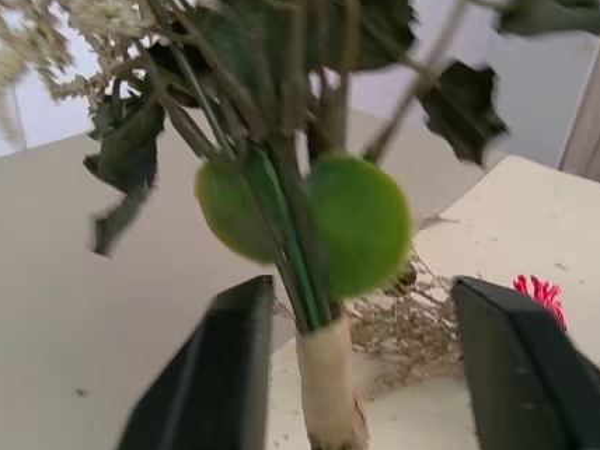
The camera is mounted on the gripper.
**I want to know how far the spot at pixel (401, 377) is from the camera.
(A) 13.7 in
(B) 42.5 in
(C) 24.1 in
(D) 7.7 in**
(A) 13.7 in

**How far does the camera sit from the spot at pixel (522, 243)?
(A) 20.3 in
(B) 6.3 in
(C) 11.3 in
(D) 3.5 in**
(A) 20.3 in

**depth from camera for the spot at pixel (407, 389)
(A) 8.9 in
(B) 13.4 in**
(B) 13.4 in

